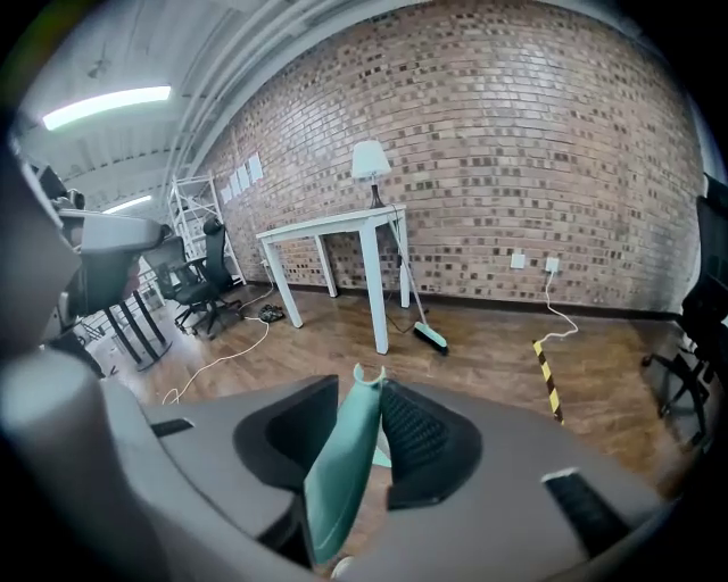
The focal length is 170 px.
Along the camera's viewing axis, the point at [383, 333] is 89 cm out.
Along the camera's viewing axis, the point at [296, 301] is 167 cm out.
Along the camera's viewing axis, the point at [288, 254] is 174 cm out.
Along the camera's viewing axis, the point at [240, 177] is 154 cm out.
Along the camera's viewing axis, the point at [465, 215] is 90 cm out.
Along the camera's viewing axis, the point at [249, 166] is 141 cm out.
